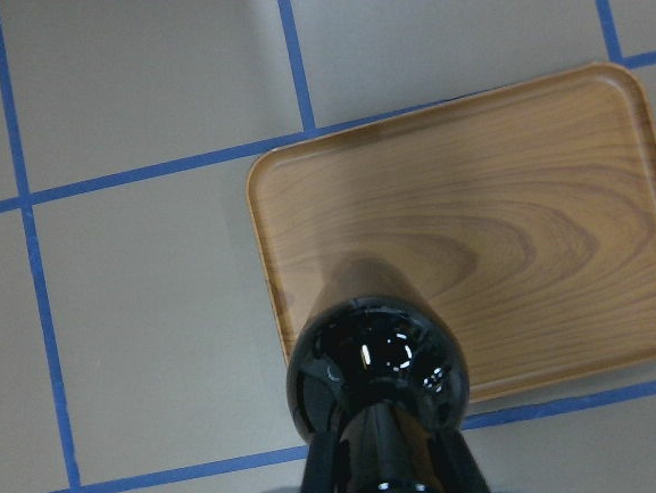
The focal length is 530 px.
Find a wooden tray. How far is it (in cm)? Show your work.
Position in the image: (516, 204)
Opposite edges: (435, 107), (510, 392)
Size in pixels = sqrt((510 - 435)**2 + (392 - 107)**2) = 295 px
Physical size ~ 22.6 cm
Distance = focal length * physical size / size in pixels = 530 * 22.6 / 295 = 40.6 cm
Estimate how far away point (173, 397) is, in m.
0.416
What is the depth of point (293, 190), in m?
0.415
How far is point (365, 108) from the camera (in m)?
0.417
